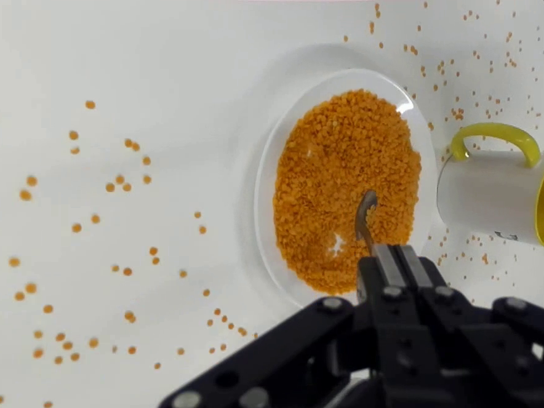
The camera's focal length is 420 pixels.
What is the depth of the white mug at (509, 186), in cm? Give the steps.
True size ≈ 9.3 cm
Edges: (497, 235), (523, 131)
Size in the image = sqrt((523 - 497)^2 + (235 - 131)^2) = 107 px
Distance from the camera = focal length * true size / size in the image = 420 * 9.3 / 107 = 36.5 cm
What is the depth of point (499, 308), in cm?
11.9
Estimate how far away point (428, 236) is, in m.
0.41
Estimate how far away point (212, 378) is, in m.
0.09
